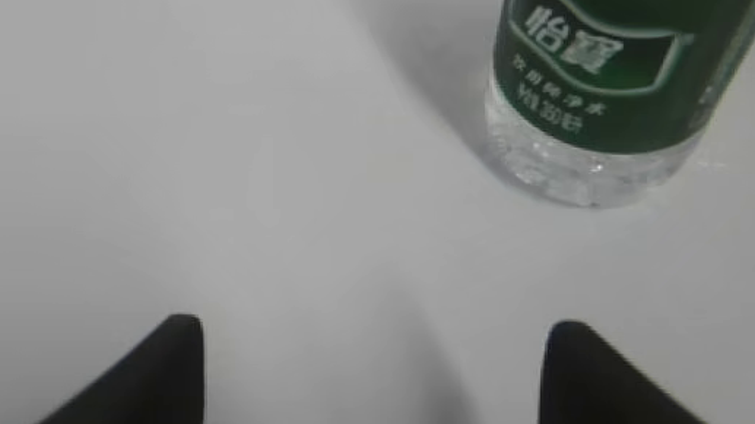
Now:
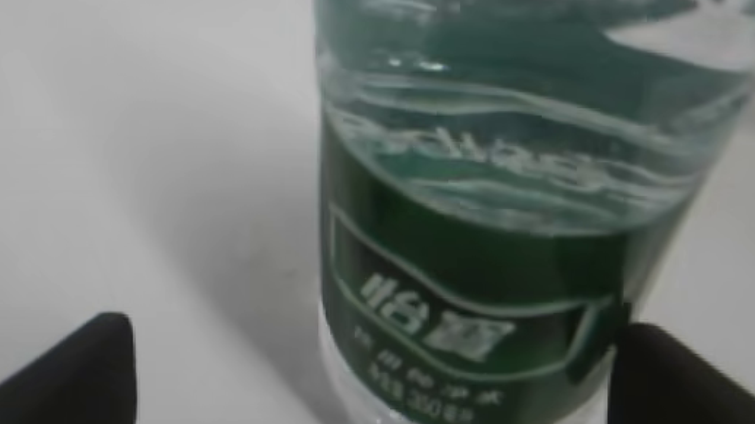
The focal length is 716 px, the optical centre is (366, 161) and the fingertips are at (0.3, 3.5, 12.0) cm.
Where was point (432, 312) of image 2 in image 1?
[571, 32]
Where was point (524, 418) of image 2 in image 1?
[619, 134]
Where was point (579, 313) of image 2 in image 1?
[668, 43]
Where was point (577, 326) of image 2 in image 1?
[665, 55]
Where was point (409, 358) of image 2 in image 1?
[548, 74]
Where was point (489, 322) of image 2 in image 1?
[607, 40]
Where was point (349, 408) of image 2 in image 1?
[496, 139]
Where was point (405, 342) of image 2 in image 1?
[547, 61]
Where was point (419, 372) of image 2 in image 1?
[552, 84]
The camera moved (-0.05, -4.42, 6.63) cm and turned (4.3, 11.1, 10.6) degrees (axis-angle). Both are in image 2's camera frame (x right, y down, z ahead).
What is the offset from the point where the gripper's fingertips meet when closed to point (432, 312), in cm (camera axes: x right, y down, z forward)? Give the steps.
Same point in image 1: (571, 32)
Lens distortion: small
Without the rotation = (571, 32) rotated by (-4.3, -11.1, -10.6) degrees = (405, 69)
Disparity in y = 69 - 312 = -243 px
Pixels from centre = 69 - 161 = -92 px
Depth = (focal length * move down - pixels from centre * move ahead) / disparity = (716 * (-4.42) - (-92) * 6.63) / (-243) = (-3164.72 - (-609.96)) / (-243) = -2554.76 / (-243) = 10.5 cm
Right of the camera = (x - centre x) * depth / focal length = (432 - 366) * 10.5 / 716 = 1.0 cm
Down from the camera = (y - centre y) * depth / focal length = (312 - 161) * 10.5 / 716 = 2.2 cm
From the fingertips = (right, down, depth) - fingertips = (1.0, 2.2, 10.5) - (0.3, 3.5, 12.0) = (0.7, -1.3, -1.5) cm
Between the fingers? maybe
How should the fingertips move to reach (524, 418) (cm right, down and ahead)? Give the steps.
Same point in image 1: (619, 134)
Lens distortion: small
Without the rotation = (619, 134) rotated by (-4.3, -11.1, -10.6) degrees = (468, 156)
Disparity in y = 156 - 418 = -262 px
Pixels from centre = 156 - 161 = -5 px
Depth = (focal length * move down - pixels from centre * move ahead) / disparity = (716 * (-4.42) - (-5) * 6.63) / (-262) = (-3164.72 - (-33.15)) / (-262) = -3131.57 / (-262) = 12.0 cm
Right of the camera = (x - centre x) * depth / focal length = (524 - 366) * 12.0 / 716 = 2.6 cm
Down from the camera = (y - centre y) * depth / focal length = (418 - 161) * 12.0 / 716 = 4.3 cm
From the fingertips = (right, down, depth) - fingertips = (2.6, 4.3, 12.0) - (0.3, 3.5, 12.0) = (2.3, 0.8, 0.0) cm
Between the fingers? maybe
